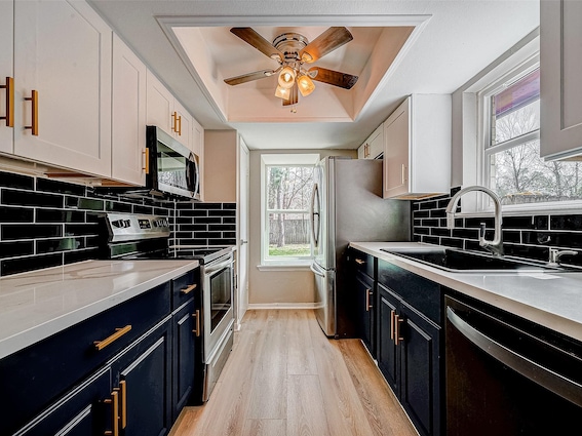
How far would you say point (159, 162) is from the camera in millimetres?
1899

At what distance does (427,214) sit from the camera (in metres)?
2.65

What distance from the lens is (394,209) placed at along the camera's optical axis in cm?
293

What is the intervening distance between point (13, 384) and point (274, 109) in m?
2.60

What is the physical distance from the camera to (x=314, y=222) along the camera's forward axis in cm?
333

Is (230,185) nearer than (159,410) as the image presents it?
No

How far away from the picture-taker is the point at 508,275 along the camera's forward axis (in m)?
1.19

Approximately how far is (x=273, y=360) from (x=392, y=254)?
1.29m

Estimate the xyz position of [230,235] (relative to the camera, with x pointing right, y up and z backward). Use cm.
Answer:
(-62, -18, -313)

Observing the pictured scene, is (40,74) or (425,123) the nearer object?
(40,74)

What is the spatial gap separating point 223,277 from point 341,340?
130 centimetres

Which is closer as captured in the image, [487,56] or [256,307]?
[487,56]

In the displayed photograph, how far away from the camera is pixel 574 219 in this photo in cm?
137

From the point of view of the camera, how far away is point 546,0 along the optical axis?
1.03m

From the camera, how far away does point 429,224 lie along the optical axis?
2608mm

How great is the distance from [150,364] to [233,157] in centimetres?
224

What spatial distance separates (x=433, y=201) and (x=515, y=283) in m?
1.63

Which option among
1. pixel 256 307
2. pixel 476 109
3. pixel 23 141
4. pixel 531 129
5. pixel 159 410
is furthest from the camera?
pixel 256 307

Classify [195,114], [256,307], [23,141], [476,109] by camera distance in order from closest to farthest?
1. [23,141]
2. [476,109]
3. [195,114]
4. [256,307]

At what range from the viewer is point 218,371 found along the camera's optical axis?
2.11 meters

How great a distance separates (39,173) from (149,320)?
2.60ft

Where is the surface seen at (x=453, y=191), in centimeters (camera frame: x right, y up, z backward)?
(121, 20, -229)

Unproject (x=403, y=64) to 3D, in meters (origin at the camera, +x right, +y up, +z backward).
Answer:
(0.69, 0.94, -1.88)
